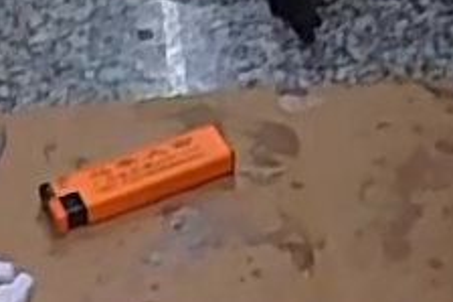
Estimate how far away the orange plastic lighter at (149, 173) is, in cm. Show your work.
Edge pixels: (43, 211), (230, 147)
True size ≈ 8.2 cm
Apparent size = √((230 - 43)² + (211 - 147)²) = 198 px
Focal length ≈ 1230 px
Distance = focal length × true size / apparent size = 1230 × 8.2 / 198 = 50.9 cm
